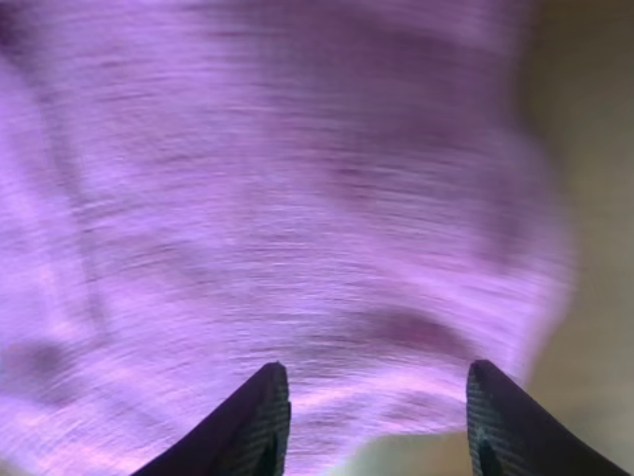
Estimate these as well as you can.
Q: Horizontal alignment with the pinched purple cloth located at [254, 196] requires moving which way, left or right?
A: left
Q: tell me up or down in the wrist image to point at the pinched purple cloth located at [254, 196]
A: up
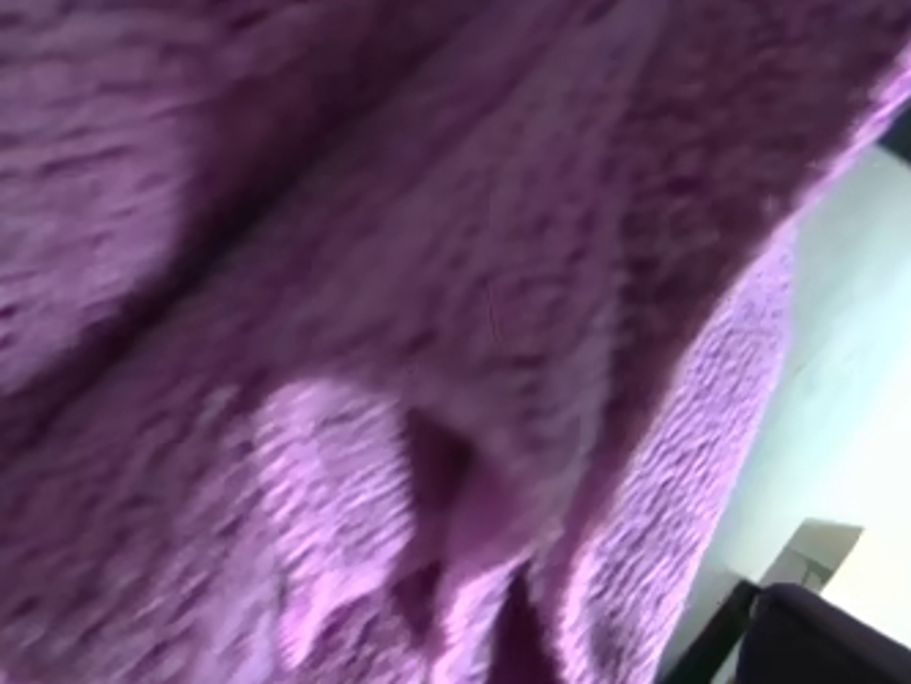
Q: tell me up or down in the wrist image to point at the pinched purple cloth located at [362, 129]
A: up
